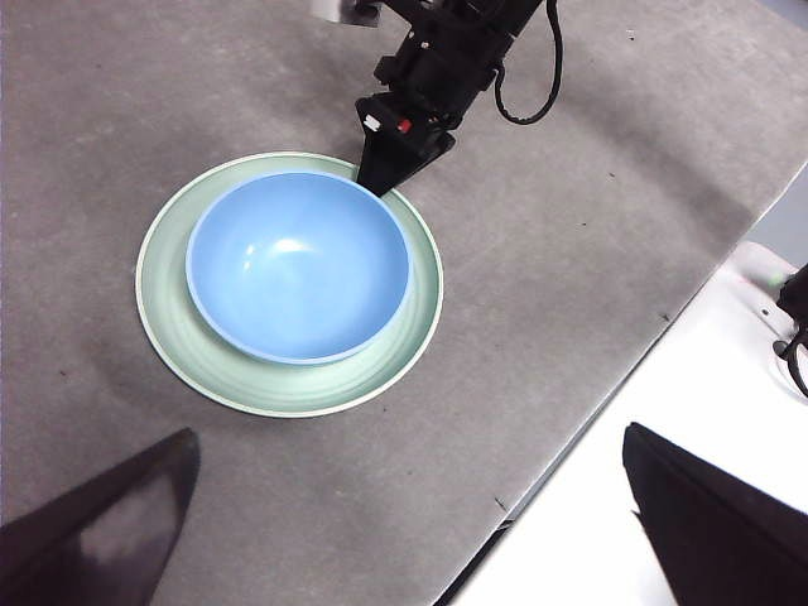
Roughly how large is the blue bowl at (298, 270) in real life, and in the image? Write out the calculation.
True size ≈ 14.6 cm
Edge pixels: (186, 267), (409, 267)
Size in the image = 409 − 186 = 223 px
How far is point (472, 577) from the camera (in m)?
0.33
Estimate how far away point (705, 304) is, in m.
0.49
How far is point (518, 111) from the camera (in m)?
0.59
